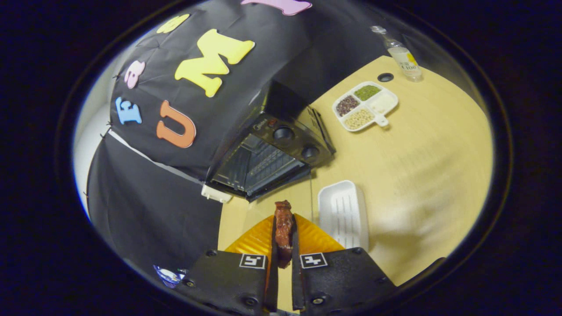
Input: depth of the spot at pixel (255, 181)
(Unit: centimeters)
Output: 46.4 cm
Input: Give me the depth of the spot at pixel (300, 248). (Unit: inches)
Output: 3.1 in
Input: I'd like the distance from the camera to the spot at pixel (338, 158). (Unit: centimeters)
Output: 31.2 cm
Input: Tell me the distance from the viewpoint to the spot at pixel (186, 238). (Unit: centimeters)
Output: 58.1 cm
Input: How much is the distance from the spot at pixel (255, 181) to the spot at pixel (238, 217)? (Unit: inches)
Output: 9.2 in
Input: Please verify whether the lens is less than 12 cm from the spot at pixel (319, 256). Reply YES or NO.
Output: YES
